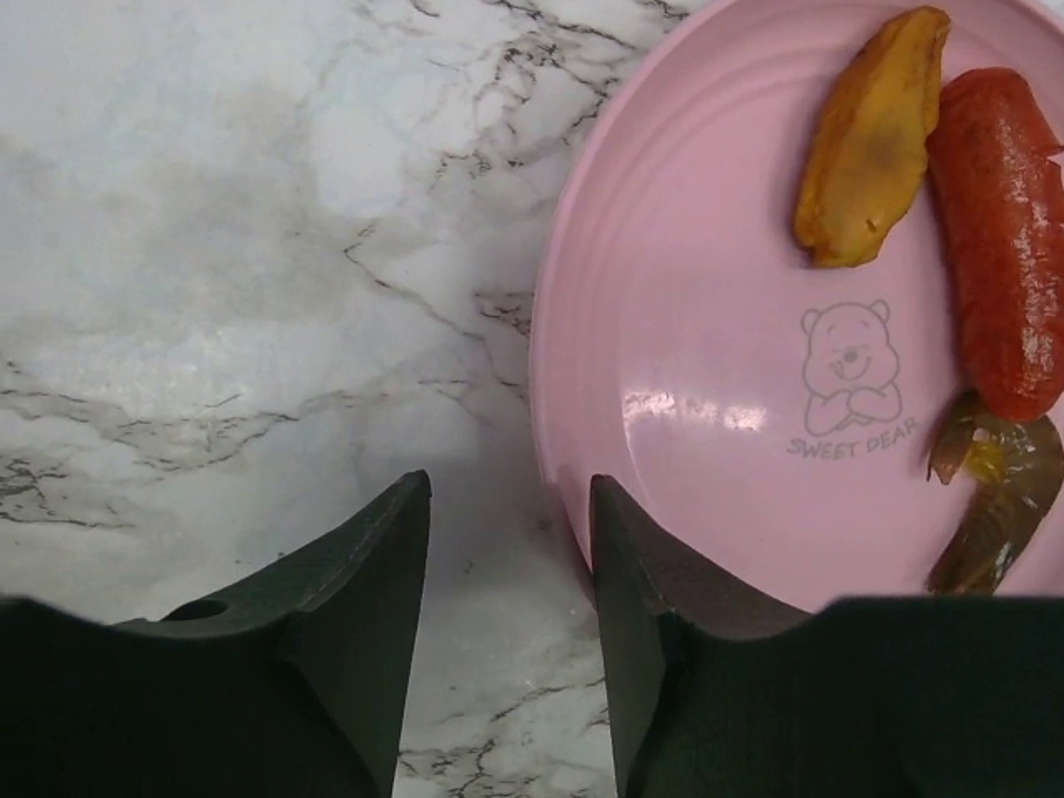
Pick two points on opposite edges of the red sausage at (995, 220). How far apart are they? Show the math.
Actual size ≈ 9.1 cm
Opposite edges: (995, 68), (995, 413)
Size in pixels = 413 − 68 = 345 px
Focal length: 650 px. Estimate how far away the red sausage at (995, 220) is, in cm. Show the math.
Depth = focal length × actual size ÷ size in pixels = 650 × 9.1 ÷ 345 = 17.1 cm
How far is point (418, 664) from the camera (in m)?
0.16
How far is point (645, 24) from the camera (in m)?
0.17
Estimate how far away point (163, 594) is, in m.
0.14
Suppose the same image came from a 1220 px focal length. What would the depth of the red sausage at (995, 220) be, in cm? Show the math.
Depth = focal length × actual size ÷ size in pixels = 1220 × 9.1 ÷ 345 = 32.2 cm
